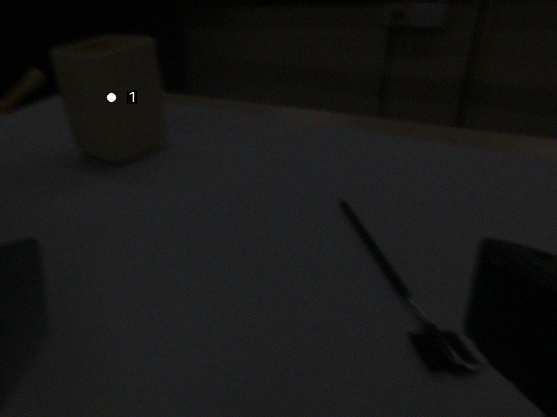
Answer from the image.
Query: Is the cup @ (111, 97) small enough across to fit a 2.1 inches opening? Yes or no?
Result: No.
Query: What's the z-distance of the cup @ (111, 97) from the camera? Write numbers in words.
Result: Sixteen inches.
